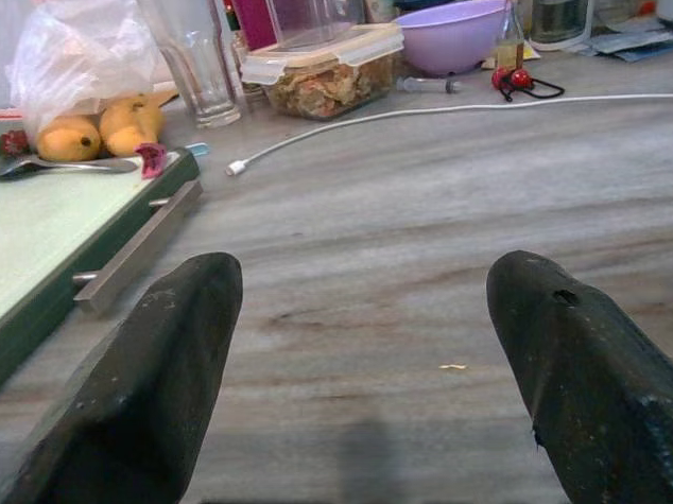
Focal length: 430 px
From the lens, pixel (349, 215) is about 25.8 centimetres away.
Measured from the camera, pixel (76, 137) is 41.2 centimetres away.
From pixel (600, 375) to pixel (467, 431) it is 8.3 centimetres.
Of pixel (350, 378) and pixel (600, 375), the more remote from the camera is pixel (350, 378).
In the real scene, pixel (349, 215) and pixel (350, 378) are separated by 11.9 centimetres, point to point.
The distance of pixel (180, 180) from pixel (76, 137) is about 15.2 centimetres.
